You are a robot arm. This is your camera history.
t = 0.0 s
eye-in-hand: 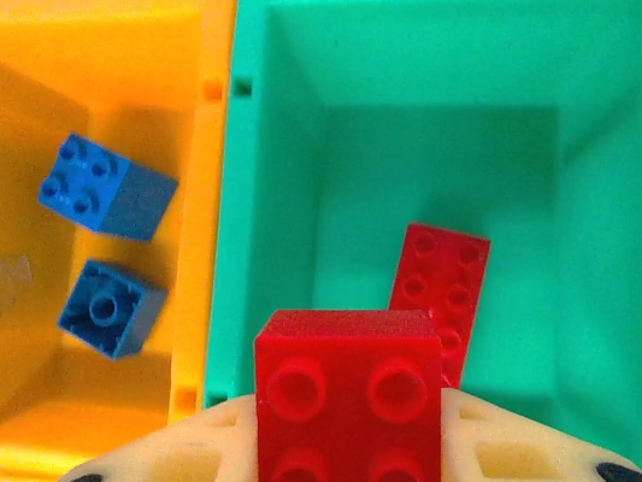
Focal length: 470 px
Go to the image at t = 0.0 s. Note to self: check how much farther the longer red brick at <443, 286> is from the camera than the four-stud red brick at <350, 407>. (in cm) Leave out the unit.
10
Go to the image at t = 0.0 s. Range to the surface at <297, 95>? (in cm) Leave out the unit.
17
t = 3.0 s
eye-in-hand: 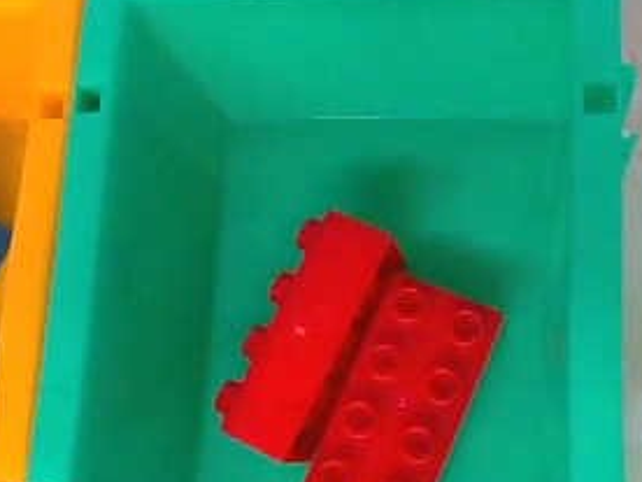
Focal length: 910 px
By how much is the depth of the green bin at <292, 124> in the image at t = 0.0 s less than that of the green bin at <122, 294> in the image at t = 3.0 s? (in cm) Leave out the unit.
5
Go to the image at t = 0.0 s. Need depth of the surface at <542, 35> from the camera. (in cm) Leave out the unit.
14
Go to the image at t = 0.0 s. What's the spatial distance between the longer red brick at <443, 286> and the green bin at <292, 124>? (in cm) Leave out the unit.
8
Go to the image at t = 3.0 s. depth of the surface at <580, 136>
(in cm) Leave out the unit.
18
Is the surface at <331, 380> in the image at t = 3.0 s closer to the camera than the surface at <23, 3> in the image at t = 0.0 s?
No
